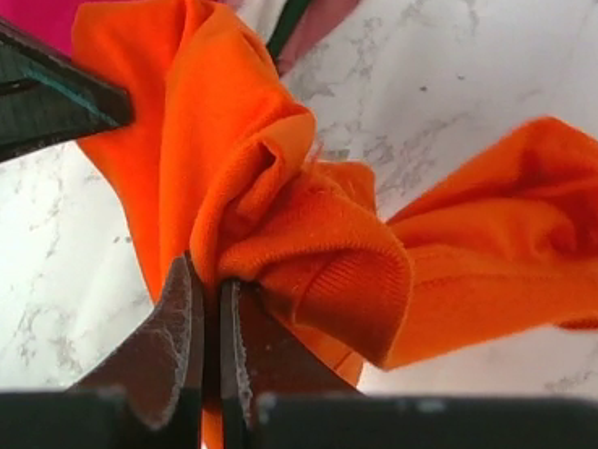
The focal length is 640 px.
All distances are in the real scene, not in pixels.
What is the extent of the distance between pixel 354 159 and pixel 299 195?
0.28 m

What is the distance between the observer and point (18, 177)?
1.744ft

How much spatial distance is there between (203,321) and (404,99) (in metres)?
0.32

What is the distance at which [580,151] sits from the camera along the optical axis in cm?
25.4

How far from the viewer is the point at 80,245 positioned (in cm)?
49.8

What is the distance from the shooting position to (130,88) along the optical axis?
0.23 metres

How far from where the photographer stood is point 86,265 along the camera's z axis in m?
0.49

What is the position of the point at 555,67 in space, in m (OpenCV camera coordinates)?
(0.145, -0.090, 0.374)

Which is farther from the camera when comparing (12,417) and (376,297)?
(376,297)

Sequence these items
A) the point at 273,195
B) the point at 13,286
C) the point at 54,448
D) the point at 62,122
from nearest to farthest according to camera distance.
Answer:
the point at 54,448 → the point at 273,195 → the point at 62,122 → the point at 13,286

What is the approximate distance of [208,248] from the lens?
0.423ft

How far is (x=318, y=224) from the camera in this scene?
0.14 metres

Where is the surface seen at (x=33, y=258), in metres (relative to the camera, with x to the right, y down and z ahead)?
(-0.225, 0.029, 0.517)

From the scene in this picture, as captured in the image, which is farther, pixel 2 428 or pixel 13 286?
pixel 13 286

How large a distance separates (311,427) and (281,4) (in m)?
0.41

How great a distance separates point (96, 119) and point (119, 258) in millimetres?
274

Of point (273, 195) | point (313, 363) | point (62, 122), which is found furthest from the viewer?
point (62, 122)

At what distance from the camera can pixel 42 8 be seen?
41.0cm

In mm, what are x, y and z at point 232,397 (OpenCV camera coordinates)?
(-8, 20, 75)

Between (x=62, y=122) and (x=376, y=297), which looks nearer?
(x=376, y=297)

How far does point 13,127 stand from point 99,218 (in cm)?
28.6

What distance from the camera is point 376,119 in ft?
1.35

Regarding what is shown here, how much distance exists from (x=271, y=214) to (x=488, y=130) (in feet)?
0.92
